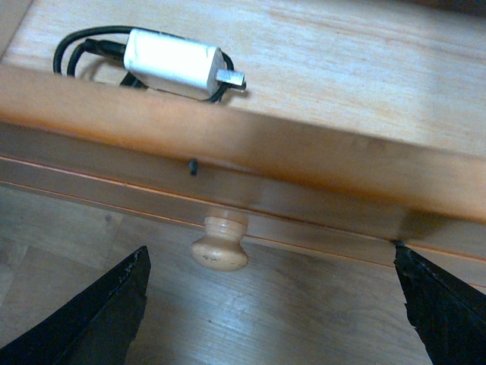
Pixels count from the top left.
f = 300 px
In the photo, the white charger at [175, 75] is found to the left of the gripper.
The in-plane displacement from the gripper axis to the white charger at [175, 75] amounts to 4 cm left and 4 cm up.
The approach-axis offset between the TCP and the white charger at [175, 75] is 8 cm.
